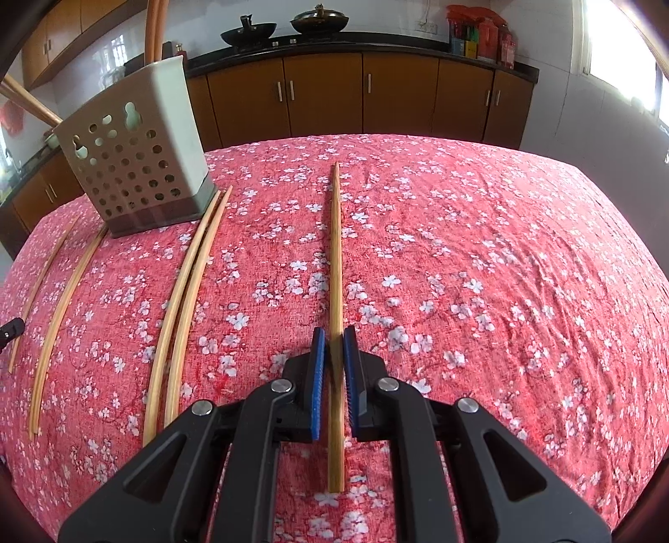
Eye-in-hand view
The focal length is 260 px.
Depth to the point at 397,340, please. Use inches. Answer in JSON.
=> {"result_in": 4.9}
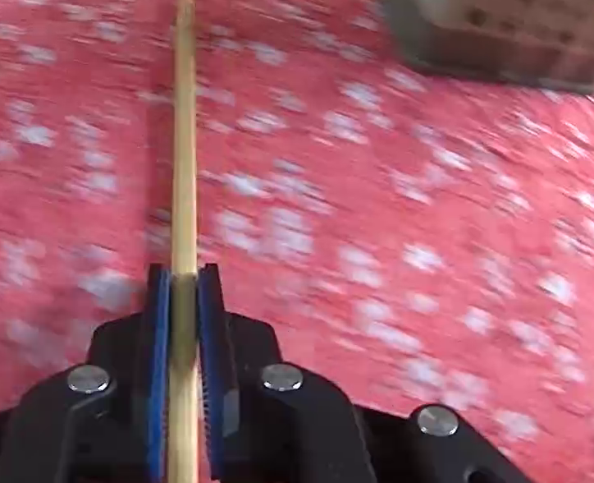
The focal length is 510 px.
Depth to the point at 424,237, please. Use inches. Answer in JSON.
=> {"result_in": 6.1}
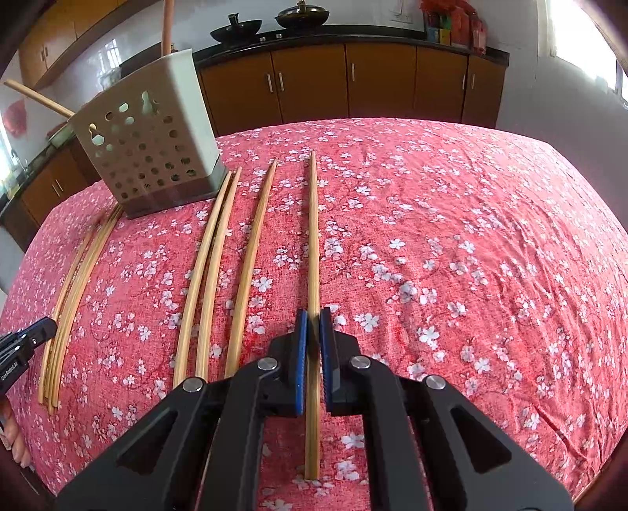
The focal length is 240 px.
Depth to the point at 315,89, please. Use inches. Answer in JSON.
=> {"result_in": 41.5}
